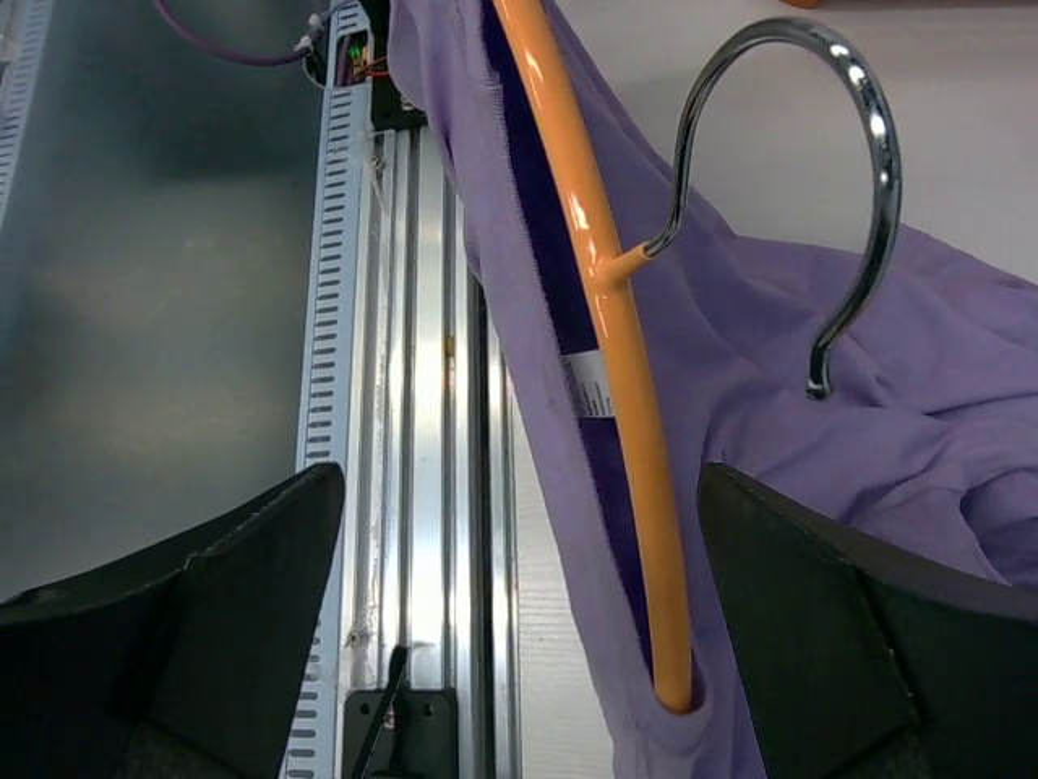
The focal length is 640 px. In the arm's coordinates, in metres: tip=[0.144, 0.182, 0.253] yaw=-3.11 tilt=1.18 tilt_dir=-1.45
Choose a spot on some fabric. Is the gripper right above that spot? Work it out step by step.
Fabric: pixel (920, 453)
Spot straight below the gripper: (615, 548)
Gap right in the picture ≈ 0.148 m
Gap up in the picture ≈ 0.034 m
Picture right, in the arm's axes = (cos(yaw), sin(yaw)) = (cos(-3.11), sin(-3.11)) = (-1.000, -0.032)
Picture up, in the arm's axes = (-sin(yaw), cos(yaw)) = (0.032, -1.000)
Move = gap right × picture right + gap up × picture up = 0.148 × (-1.000, -0.032) + 0.034 × (0.032, -1.000) = (-0.147, -0.039) m
Goal = tip + move = (0.144, 0.182) + (-0.147, -0.039) = (-0.003, 0.143) m
Length of the move = √((-0.147)² + (-0.039)²) = 0.152 m
Lined up (within 0.02 m)? 0.152 ≥ 0.02, so no
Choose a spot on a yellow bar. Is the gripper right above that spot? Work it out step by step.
Yellow bar: pixel (607, 268)
Spot straight below the gripper: (615, 548)
Gap right in the picture ≈ 0.024 m
Gap up in the picture ≈ 0.043 m
Picture right, in the arm's axes = (cos(yaw), sin(yaw)) = (cos(-3.11), sin(-3.11)) = (-1.000, -0.032)
Picture up, in the arm's axes = (-sin(yaw), cos(yaw)) = (0.032, -1.000)
Move = gap right × picture right + gap up × picture up = 0.024 × (-1.000, -0.032) + 0.043 × (0.032, -1.000) = (-0.023, -0.044) m
Goal = tip + move = (0.144, 0.182) + (-0.023, -0.044) = (0.121, 0.138) m
Length of the move = √((-0.023)² + (-0.044)²) = 0.050 m
Lined up (within 0.02 m)? 0.050 ≥ 0.02, so no
